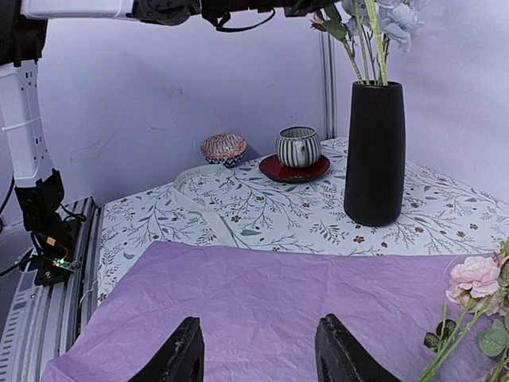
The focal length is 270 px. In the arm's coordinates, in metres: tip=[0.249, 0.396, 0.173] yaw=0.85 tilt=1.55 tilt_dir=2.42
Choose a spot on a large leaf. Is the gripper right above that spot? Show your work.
Large leaf: pixel (335, 28)
Going straight down, the gripper lands: below the image
Offset right in the image: about 0.129 m
Offset up in the image: about 0.329 m
Image right, in the arm's axes = (cos(yaw), sin(yaw)) = (cos(0.85), sin(0.85)) = (0.660, 0.751)
Image up, in the arm's axes = (-sin(yaw), cos(yaw)) = (-0.751, 0.660)
Move = offset right * image right + offset up * image up = 0.129 * (0.660, 0.751) + 0.329 * (-0.751, 0.660) = (-0.162, 0.314) m
New position = tip + move = (0.249, 0.396) + (-0.162, 0.314) = (0.087, 0.710) m
Distance to move = sqrt((-0.162)^2 + 0.314^2) = 0.353 m
Lined up (within 0.02 m)? 0.353 >= 0.02, so no
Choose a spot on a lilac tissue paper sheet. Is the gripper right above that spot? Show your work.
Lilac tissue paper sheet: pixel (258, 302)
Going straight down, the gripper lands: below the image
Offset right in the image: about -0.016 m
Offset up in the image: about 0.147 m
Image right, in the arm's axes = (cos(yaw), sin(yaw)) = (cos(0.85), sin(0.85)) = (0.660, 0.751)
Image up, in the arm's axes = (-sin(yaw), cos(yaw)) = (-0.751, 0.660)
Move = offset right * image right + offset up * image up = -0.016 * (0.660, 0.751) + 0.147 * (-0.751, 0.660) = (-0.121, 0.085) m
New position = tip + move = (0.249, 0.396) + (-0.121, 0.085) = (0.128, 0.481) m
Distance to move = sqrt((-0.121)^2 + 0.085^2) = 0.148 m
Lined up (within 0.02 m)? 0.148 >= 0.02, so no
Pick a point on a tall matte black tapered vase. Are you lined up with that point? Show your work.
Tall matte black tapered vase: pixel (375, 163)
Going straight down, the gripper lands: below the image
Offset right in the image: about 0.161 m
Offset up in the image: about 0.267 m
Image right, in the arm's axes = (cos(yaw), sin(yaw)) = (cos(0.85), sin(0.85)) = (0.660, 0.751)
Image up, in the arm's axes = (-sin(yaw), cos(yaw)) = (-0.751, 0.660)
Move = offset right * image right + offset up * image up = 0.161 * (0.660, 0.751) + 0.267 * (-0.751, 0.660) = (-0.094, 0.297) m
New position = tip + move = (0.249, 0.396) + (-0.094, 0.297) = (0.155, 0.693) m
Distance to move = sqrt((-0.094)^2 + 0.297^2) = 0.312 m
Lined up (within 0.02 m)? 0.312 >= 0.02, so no
